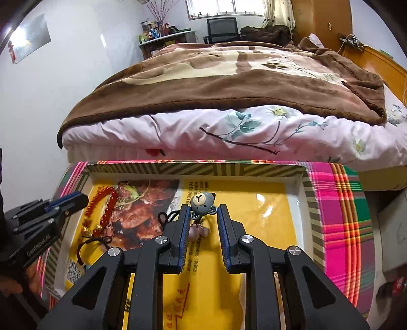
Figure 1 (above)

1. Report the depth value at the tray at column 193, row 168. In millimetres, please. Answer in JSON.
{"answer_mm": 182}
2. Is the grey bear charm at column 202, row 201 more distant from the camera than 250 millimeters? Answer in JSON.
{"answer": false}
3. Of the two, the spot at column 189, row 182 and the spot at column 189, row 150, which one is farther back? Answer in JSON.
{"answer": "spot at column 189, row 150"}
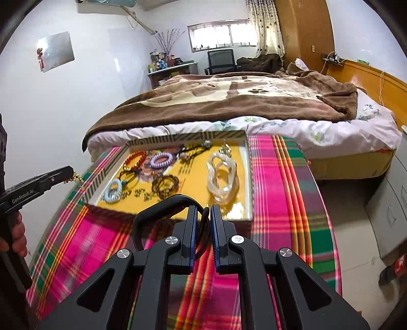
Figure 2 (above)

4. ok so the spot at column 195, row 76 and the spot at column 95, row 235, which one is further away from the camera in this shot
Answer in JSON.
{"answer": "spot at column 195, row 76"}
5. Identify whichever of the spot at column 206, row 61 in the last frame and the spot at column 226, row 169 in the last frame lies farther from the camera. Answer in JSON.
{"answer": "spot at column 206, row 61 in the last frame"}
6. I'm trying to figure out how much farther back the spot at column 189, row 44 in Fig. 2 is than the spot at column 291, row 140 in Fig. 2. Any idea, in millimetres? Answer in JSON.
{"answer_mm": 1685}
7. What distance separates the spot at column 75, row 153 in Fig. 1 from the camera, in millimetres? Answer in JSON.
{"answer_mm": 504}
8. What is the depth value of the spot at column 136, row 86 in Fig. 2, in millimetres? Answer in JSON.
{"answer_mm": 1886}
